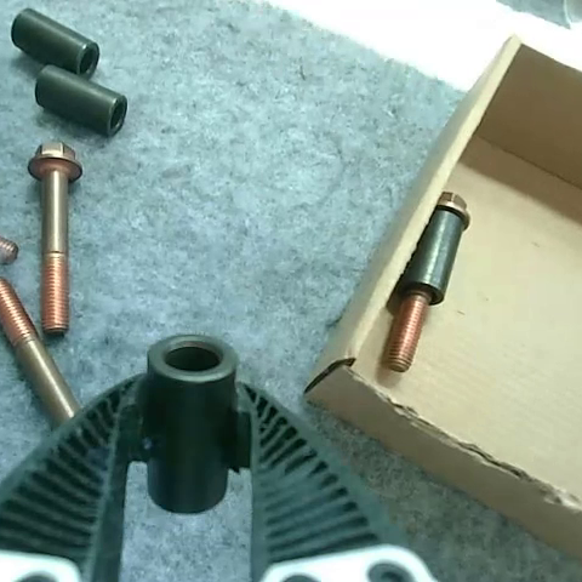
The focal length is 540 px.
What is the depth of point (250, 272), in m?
0.216
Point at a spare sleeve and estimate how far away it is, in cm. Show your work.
Position in the image: (80, 100)
Opposite edges: (71, 121), (88, 80)
Span in the image = sqrt((88 - 71)^2 + (121 - 80)^2) = 44 px
Real span: about 1.8 cm
Depth = focal length * real span / span in the image = 540 * 1.8 / 44 = 22.1 cm
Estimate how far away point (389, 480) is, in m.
0.191
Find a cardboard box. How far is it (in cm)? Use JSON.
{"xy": [508, 377], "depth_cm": 20.9}
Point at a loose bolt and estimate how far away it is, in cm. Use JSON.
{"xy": [56, 237], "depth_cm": 20.4}
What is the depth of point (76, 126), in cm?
23.4
